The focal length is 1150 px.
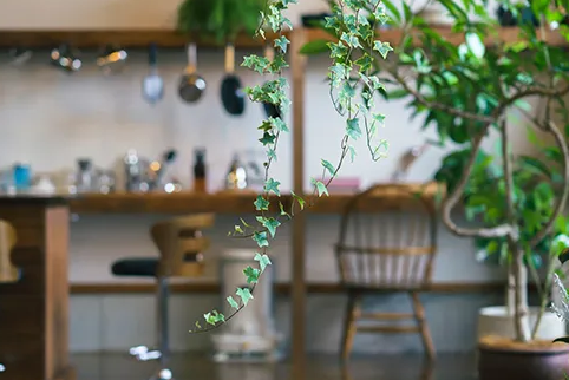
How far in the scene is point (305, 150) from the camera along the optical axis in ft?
23.6

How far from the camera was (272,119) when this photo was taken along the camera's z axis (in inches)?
83.6

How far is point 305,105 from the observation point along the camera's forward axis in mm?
7204

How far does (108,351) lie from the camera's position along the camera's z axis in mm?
7077

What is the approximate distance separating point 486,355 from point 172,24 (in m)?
3.68

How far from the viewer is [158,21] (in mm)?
7171

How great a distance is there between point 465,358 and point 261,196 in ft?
15.7

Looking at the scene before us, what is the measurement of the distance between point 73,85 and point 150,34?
2.42ft

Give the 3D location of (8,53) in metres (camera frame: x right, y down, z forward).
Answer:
(-1.70, -0.84, 7.13)

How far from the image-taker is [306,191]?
7047mm

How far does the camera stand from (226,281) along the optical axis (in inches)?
267

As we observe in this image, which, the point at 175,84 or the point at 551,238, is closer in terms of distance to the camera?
the point at 551,238

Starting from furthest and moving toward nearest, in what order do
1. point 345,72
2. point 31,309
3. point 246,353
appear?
point 246,353 → point 31,309 → point 345,72

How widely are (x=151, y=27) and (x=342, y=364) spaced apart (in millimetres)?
2400

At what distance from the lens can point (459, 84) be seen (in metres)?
4.36

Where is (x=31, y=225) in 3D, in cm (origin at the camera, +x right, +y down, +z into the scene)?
(-113, 16, 515)

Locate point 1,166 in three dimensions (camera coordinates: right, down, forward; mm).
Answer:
(-1752, -143, 7157)

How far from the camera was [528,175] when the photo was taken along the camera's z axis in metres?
6.02

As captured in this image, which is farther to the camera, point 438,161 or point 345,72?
point 438,161

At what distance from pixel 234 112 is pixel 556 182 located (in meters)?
1.96

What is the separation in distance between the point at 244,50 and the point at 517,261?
3.17m

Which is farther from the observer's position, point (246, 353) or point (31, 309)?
point (246, 353)

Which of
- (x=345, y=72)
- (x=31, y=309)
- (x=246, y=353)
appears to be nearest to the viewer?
(x=345, y=72)
